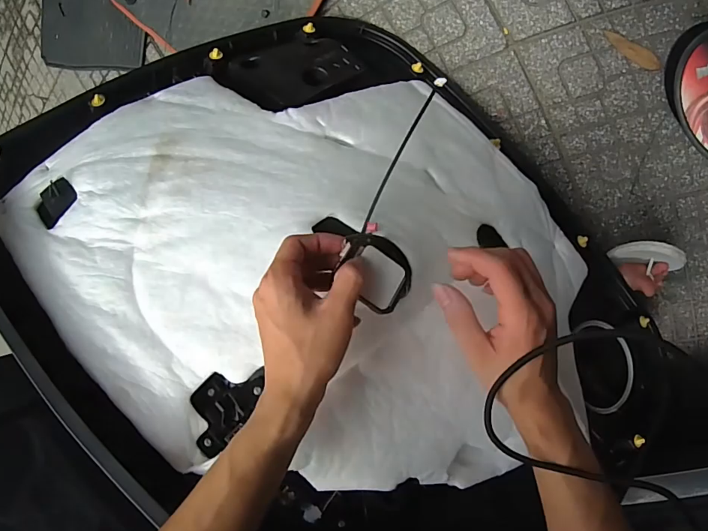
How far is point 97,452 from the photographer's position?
0.325 meters

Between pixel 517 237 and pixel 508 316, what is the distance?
10.13 inches

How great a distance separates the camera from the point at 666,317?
2.331 ft

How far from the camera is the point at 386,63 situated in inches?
27.10

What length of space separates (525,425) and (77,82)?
135.5cm

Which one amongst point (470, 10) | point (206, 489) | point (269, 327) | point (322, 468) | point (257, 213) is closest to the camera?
point (206, 489)

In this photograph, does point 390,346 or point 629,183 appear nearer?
point 390,346

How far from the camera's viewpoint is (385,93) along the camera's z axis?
21.44 inches

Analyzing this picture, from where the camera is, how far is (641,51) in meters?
0.512

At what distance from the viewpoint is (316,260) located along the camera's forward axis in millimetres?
368

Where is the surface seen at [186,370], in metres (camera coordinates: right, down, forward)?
(-0.153, 0.090, 0.391)

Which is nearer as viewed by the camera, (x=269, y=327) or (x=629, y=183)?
(x=269, y=327)

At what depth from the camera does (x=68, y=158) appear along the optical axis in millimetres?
453

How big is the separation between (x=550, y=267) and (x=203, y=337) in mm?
414

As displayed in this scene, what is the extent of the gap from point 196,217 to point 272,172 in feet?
0.279

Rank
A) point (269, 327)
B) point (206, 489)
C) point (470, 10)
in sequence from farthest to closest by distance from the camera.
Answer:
point (470, 10)
point (269, 327)
point (206, 489)

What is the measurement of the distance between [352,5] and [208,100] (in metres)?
0.337

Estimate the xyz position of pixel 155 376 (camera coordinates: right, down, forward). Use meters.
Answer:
(-0.184, 0.094, 0.385)

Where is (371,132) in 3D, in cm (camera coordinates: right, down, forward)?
(1.8, -14.9, 50.2)

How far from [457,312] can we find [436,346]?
8.4 cm

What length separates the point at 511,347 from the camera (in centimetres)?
30.0

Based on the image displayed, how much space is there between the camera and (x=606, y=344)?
1.995 ft

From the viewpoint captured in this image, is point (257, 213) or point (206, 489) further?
point (257, 213)
